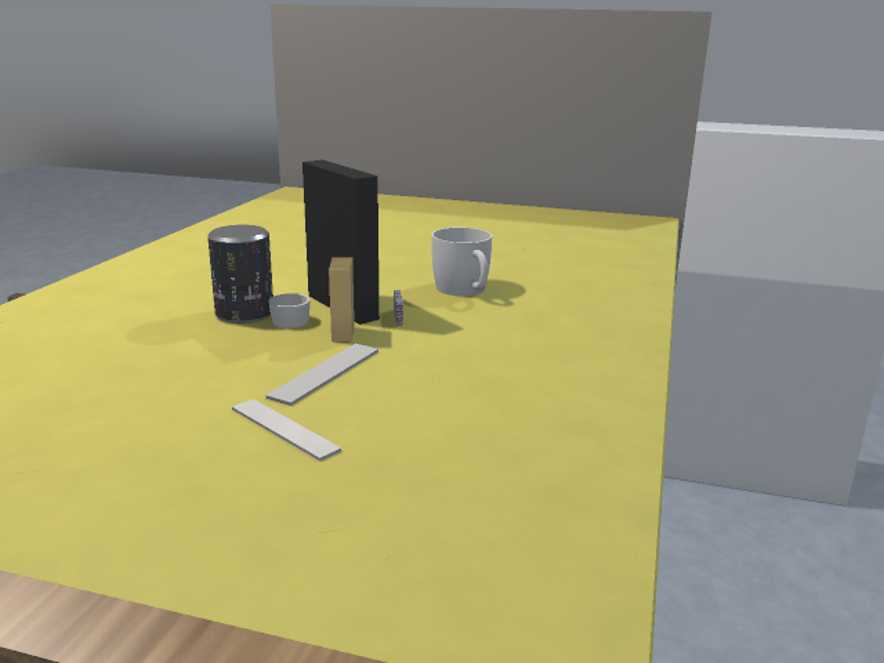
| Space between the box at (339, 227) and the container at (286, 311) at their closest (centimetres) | 4 |
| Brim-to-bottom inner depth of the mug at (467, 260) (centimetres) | 8 |
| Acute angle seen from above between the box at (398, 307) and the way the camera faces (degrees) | 7 |
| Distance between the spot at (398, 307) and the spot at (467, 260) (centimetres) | 14 |
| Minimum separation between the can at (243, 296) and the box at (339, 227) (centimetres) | 6 |
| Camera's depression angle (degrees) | 22 |
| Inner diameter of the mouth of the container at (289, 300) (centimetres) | 4 |
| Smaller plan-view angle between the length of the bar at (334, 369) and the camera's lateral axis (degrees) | 61 |
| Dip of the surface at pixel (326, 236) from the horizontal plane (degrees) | 90 |
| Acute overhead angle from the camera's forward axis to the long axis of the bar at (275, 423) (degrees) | 47 |
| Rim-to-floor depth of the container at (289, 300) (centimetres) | 2 |
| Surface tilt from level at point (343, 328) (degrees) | 90 |
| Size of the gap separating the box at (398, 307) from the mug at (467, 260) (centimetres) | 8 |
